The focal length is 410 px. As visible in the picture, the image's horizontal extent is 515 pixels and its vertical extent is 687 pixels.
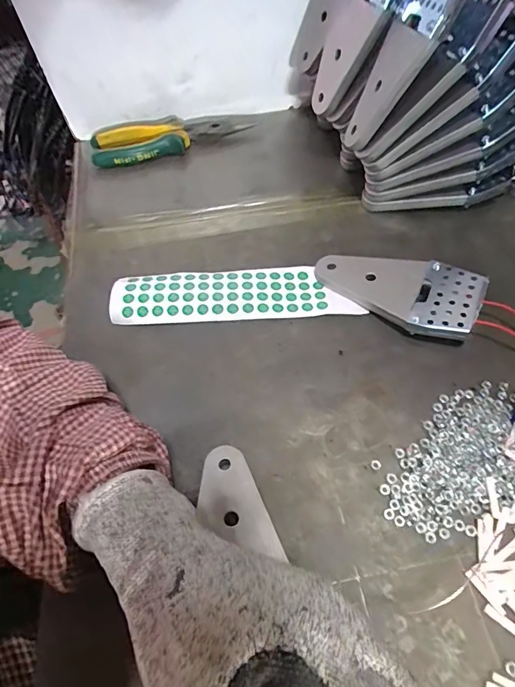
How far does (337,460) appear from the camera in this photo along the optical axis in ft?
0.963

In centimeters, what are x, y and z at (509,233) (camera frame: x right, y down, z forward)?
(24.6, -10.7, 39.6)

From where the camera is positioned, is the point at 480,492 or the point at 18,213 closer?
the point at 480,492

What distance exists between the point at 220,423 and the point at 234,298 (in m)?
0.113

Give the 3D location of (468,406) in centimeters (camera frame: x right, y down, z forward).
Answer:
(16.0, 4.8, 30.7)

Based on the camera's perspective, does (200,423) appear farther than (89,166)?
No

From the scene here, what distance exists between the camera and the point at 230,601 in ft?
0.520

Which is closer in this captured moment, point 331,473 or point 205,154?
point 331,473

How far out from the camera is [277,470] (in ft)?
0.955

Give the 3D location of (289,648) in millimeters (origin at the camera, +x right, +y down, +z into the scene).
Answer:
(11, 106, 141)

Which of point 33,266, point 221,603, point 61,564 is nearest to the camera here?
point 221,603

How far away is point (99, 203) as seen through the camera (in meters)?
0.459

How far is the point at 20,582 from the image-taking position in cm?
39.5

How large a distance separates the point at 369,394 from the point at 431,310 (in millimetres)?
85

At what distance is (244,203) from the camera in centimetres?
43.3

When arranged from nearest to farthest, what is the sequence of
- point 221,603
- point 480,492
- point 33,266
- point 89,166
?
1. point 221,603
2. point 480,492
3. point 89,166
4. point 33,266

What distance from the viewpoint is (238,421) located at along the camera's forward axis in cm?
30.9

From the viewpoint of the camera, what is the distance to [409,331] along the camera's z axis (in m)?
0.331

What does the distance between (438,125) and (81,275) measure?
0.341 m

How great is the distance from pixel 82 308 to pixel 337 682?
0.326m

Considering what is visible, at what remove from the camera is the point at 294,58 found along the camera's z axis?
0.444m

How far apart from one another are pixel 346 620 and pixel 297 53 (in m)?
0.504
